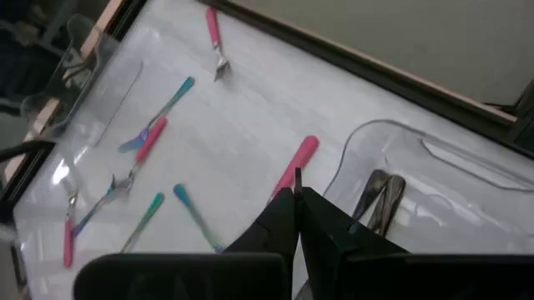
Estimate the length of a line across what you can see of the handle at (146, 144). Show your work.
Real size ≈ 10.2 cm
Edges: (137, 162), (163, 117)
Apparent size = √((163 − 137)² + (162 − 117)²) = 52 px
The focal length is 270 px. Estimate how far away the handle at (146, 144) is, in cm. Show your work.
Depth = focal length × real size / apparent size = 270 × 10.2 / 52 = 53.0 cm
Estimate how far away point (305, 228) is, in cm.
8.9
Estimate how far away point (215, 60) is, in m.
0.50
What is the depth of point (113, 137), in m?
0.59
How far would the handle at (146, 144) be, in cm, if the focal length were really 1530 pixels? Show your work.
Depth = focal length × real size / apparent size = 1530 × 10.2 / 52 = 300.1 cm
